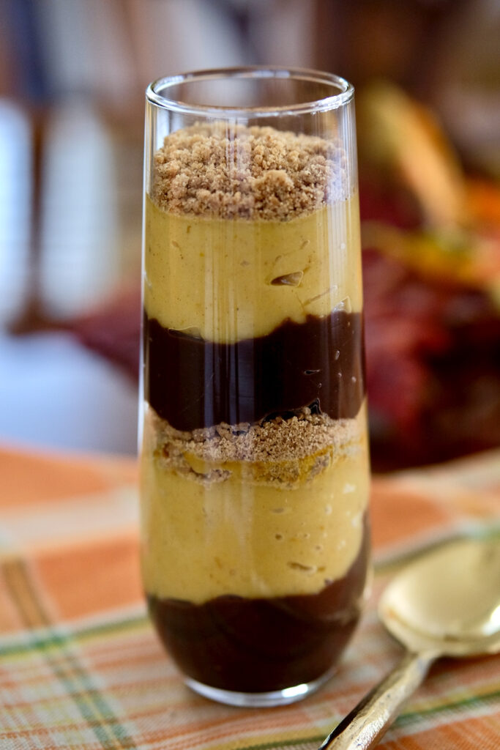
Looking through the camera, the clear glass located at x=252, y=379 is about 30.6 cm away.
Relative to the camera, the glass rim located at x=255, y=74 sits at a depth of 33.7 cm.
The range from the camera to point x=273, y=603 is 32.2 cm.
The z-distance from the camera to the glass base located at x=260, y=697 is 33.4 cm.
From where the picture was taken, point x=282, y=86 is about 34.1 cm away.
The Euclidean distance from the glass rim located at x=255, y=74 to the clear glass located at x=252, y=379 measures 8.0 cm.
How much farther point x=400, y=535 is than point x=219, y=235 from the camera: 10.4 cm.
